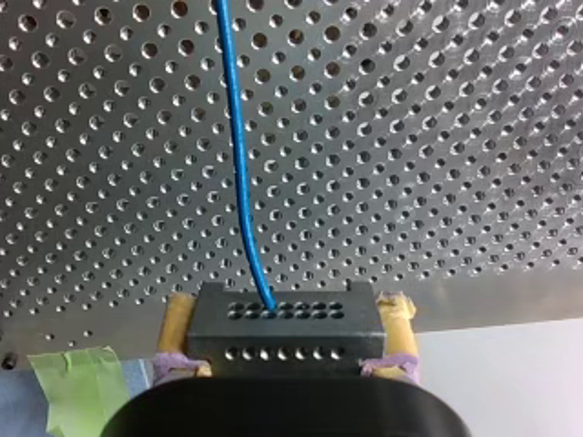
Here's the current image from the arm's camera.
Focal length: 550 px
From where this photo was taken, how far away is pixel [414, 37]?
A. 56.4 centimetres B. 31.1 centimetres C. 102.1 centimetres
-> B.
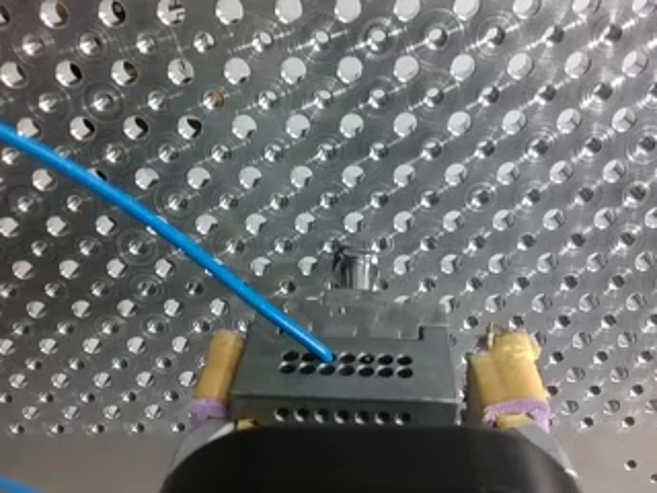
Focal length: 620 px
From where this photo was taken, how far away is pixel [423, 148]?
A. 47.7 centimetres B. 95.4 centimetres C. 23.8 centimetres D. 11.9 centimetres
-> C.
